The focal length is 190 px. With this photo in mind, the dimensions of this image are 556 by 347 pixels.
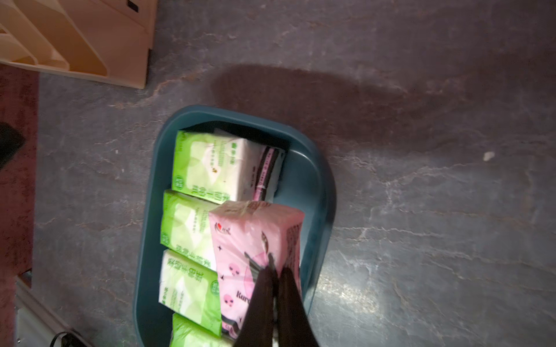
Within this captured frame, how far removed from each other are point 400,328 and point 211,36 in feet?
1.106

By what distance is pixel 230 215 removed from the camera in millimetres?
103

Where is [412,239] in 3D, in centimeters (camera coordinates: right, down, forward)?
(11.9, 5.6, 16.7)

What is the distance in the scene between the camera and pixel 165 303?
0.619 feet

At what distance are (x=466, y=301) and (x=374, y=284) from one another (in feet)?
0.216

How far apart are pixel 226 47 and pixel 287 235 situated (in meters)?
0.212

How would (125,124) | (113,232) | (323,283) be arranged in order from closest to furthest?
(323,283) → (125,124) → (113,232)

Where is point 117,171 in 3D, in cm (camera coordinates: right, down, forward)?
(-24.0, 0.3, 29.8)

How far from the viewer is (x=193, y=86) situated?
23.9 cm

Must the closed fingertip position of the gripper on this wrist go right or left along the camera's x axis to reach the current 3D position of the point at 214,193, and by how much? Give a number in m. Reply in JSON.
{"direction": "left", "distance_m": 0.050}

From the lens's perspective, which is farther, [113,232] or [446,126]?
[113,232]

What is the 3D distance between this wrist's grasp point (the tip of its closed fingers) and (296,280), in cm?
1.3

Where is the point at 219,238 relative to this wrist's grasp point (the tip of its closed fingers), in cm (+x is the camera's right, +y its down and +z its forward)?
(-3.1, -1.5, 1.2)

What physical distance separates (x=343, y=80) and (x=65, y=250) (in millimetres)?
536

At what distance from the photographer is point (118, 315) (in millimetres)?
317

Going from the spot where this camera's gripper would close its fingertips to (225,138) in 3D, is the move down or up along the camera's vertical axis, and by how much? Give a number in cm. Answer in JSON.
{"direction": "up", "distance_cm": 7.5}

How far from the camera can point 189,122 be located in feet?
0.566

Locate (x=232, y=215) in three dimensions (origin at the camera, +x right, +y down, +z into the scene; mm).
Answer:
(-22, 23, 103)

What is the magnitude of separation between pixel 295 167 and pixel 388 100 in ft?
0.321

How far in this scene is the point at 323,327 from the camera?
0.650 ft

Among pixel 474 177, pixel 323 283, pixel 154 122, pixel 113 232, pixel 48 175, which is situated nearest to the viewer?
pixel 474 177

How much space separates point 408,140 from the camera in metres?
0.164

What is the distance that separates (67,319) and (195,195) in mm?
459

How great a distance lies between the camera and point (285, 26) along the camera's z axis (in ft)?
0.640

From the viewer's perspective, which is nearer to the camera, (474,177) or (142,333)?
(474,177)

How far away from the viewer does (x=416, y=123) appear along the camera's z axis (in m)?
0.161

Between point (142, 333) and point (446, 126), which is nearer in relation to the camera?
point (446, 126)
